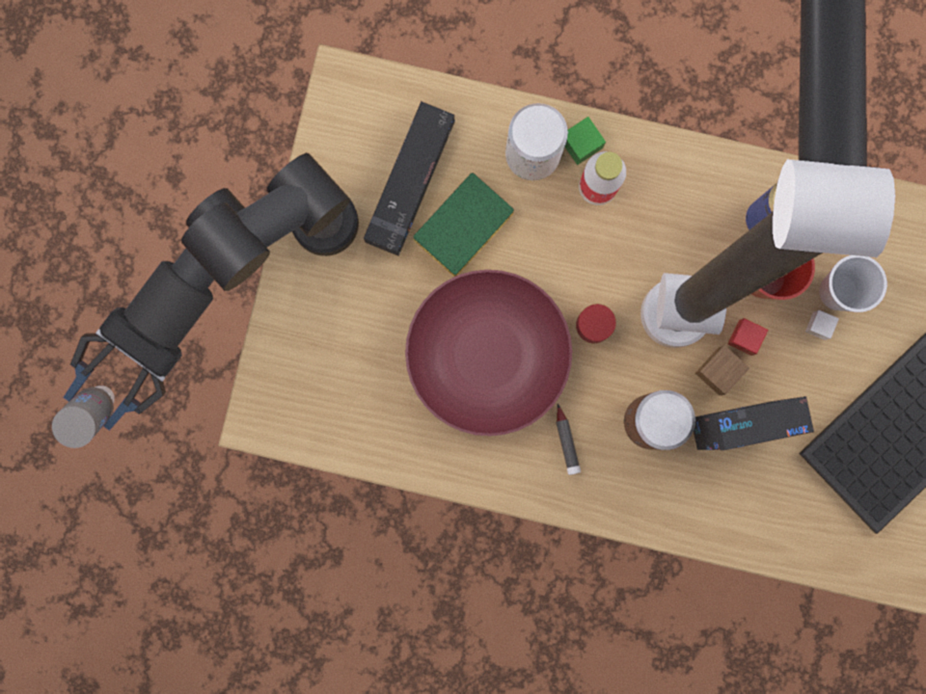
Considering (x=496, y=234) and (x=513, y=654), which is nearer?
(x=496, y=234)

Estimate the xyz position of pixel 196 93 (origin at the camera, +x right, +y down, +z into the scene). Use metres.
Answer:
(-0.504, -0.480, 2.609)

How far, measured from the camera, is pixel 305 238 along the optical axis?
1.625 m

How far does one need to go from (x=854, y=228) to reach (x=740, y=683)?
176.7 centimetres

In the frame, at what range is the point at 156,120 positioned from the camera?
260.5cm

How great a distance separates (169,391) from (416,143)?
1.108 meters

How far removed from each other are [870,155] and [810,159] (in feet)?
5.733

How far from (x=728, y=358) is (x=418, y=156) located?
434 millimetres

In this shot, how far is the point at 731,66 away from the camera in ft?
8.576

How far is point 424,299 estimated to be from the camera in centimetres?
160.8

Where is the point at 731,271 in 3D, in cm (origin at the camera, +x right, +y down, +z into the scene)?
(23.3, -6.6, 119.5)

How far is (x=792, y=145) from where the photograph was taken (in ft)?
8.540

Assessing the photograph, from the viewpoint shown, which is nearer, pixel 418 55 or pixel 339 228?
pixel 339 228

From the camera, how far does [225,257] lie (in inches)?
53.59

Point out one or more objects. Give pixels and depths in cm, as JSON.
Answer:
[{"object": "bowl", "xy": [488, 352], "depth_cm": 164.6}, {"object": "cube", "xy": [822, 325], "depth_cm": 162.8}]

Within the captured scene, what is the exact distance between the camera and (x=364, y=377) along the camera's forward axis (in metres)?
1.648

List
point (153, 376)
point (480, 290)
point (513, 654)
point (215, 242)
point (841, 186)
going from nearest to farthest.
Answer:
point (841, 186)
point (215, 242)
point (153, 376)
point (480, 290)
point (513, 654)

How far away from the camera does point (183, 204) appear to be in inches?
102.10
